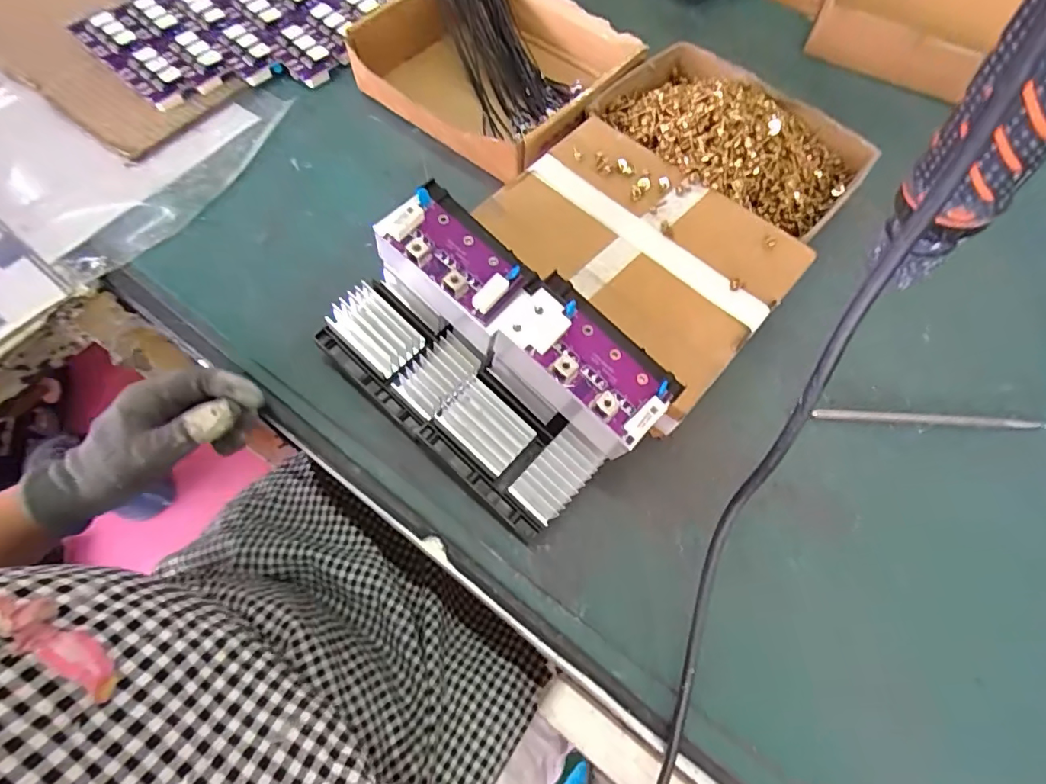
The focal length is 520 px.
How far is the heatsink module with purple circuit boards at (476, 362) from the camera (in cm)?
33.7
